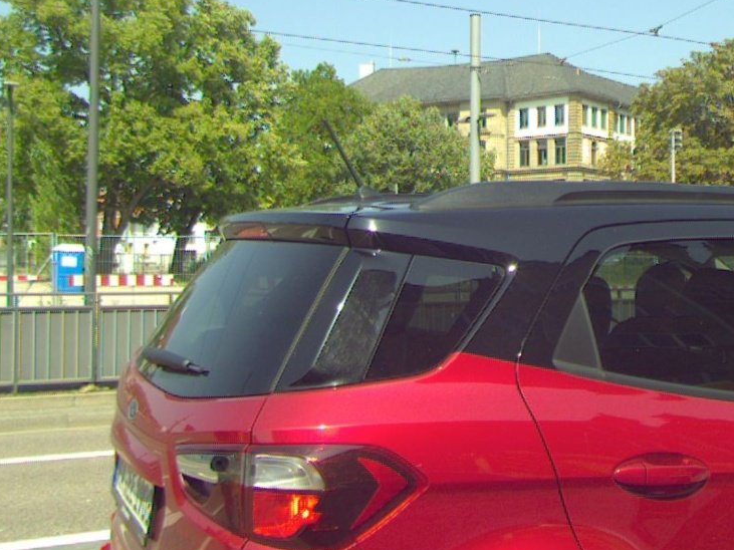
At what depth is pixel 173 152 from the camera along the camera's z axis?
2340 inches

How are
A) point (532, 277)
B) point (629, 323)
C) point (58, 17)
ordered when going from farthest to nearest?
point (58, 17) → point (629, 323) → point (532, 277)

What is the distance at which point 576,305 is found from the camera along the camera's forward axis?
2.06 m

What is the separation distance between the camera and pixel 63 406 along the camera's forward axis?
962cm

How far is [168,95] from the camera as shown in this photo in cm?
6291

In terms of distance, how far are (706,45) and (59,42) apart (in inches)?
1887

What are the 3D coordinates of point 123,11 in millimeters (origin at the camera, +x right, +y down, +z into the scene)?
(-14194, -14883, 59710)

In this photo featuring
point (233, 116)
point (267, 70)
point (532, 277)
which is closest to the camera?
point (532, 277)

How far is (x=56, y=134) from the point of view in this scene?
5896 centimetres

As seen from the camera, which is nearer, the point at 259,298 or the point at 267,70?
the point at 259,298

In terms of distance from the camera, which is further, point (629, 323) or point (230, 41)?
point (230, 41)

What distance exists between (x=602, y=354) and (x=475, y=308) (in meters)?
1.38

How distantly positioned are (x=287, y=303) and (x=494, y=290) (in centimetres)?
42

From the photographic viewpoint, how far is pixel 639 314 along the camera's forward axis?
3.41m

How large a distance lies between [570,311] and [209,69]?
7001cm

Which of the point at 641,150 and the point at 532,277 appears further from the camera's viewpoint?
the point at 641,150

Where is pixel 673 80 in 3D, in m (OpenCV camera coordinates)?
(24.55, -15.01, 76.69)

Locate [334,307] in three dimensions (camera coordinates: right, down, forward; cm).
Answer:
(-6, 6, 197)

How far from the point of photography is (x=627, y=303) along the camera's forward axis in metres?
3.39

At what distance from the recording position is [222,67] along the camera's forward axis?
71018 mm

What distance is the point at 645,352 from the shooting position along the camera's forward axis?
3132 mm

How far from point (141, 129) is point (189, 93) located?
6409 mm

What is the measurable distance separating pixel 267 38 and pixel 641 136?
30.0 metres
